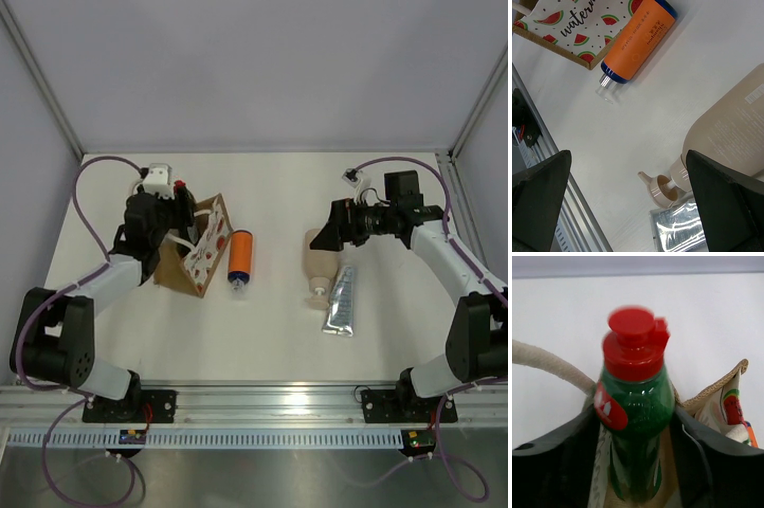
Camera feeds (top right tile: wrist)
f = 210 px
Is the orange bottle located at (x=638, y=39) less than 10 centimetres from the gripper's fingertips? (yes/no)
No.
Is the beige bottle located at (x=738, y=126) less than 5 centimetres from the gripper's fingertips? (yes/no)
No.
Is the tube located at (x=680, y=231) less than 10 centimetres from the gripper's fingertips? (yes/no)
No.
